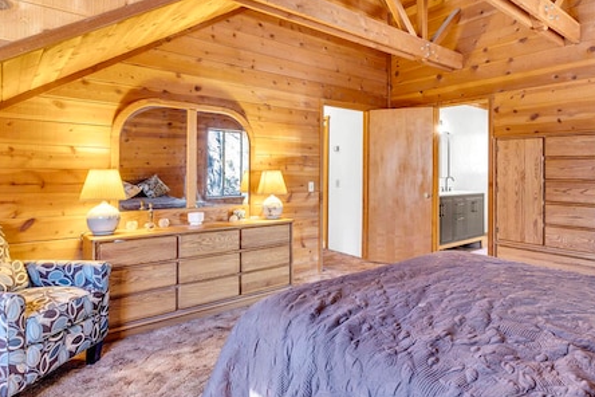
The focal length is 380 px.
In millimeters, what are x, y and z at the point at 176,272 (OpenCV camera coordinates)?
(-962, 593, 3187)

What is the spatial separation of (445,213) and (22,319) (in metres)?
4.87

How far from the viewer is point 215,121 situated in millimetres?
3773

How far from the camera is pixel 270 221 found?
3.73 m

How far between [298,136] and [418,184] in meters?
1.61

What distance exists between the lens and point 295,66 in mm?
4294

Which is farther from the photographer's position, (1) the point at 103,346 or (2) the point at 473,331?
(1) the point at 103,346

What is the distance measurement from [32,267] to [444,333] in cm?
259

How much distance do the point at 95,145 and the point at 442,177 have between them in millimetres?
5435

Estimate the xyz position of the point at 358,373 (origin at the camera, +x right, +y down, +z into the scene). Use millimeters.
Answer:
(183, 509, 1116)

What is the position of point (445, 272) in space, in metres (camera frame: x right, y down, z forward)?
(0.79, 0.39, 1.96)

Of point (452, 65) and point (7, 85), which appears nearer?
point (7, 85)

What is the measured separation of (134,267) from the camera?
3.00m

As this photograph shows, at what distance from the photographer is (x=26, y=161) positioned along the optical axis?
2980 millimetres

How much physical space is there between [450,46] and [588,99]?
1.64m

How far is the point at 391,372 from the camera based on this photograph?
3.45ft

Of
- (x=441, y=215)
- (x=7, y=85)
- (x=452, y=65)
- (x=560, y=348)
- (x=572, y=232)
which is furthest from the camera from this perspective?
(x=441, y=215)

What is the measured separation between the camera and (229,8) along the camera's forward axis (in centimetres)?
353

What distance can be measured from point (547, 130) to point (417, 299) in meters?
2.96

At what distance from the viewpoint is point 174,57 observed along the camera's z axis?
3.53 metres

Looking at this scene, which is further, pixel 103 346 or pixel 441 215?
pixel 441 215

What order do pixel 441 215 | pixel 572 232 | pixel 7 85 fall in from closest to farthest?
1. pixel 7 85
2. pixel 572 232
3. pixel 441 215

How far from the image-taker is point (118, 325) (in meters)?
2.96
